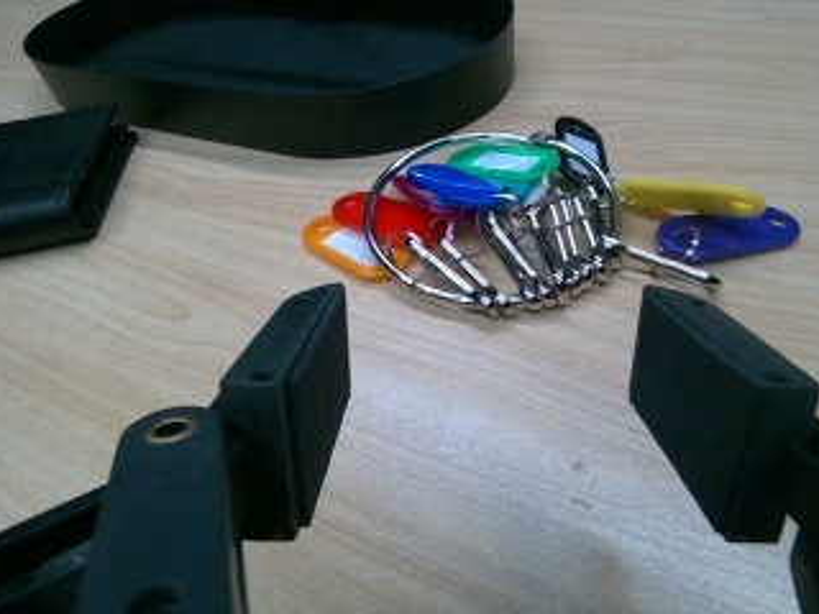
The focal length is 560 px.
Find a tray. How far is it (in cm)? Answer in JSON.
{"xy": [310, 80], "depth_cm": 30.2}
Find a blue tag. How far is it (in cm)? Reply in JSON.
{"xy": [697, 236], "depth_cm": 16.8}
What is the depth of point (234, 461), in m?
0.066
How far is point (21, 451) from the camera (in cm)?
15.5
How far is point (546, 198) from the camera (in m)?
0.192
